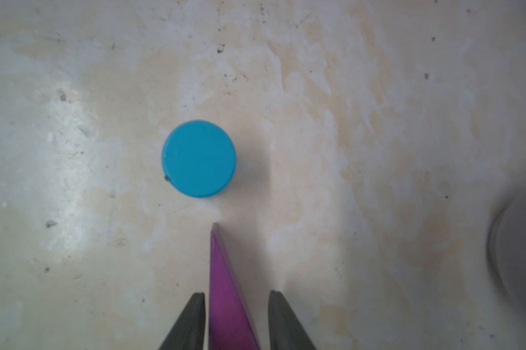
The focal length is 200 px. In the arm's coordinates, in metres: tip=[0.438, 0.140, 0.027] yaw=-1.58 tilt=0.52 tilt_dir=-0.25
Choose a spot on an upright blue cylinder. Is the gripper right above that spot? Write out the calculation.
Upright blue cylinder: at (198, 158)
Where the gripper would land: (236, 283)
Error right in the picture ~ -0.020 m
Error up in the picture ~ 0.059 m
Picture right, in the arm's axes = (cos(yaw), sin(yaw)) = (cos(-1.58), sin(-1.58)) = (-0.009, -1.000)
Picture up, in the arm's axes = (-sin(yaw), cos(yaw)) = (1.000, -0.009)
Move = error right * picture right + error up * picture up = -0.020 * (-0.009, -1.000) + 0.059 * (1.000, -0.009) = (0.059, 0.019) m
Target = tip + move = (0.438, 0.140) + (0.059, 0.019) = (0.497, 0.159) m
Distance to move = sqrt(0.059**2 + 0.019**2) = 0.062 m
Lined up (within 0.02 m)? 0.062 >= 0.02, so no
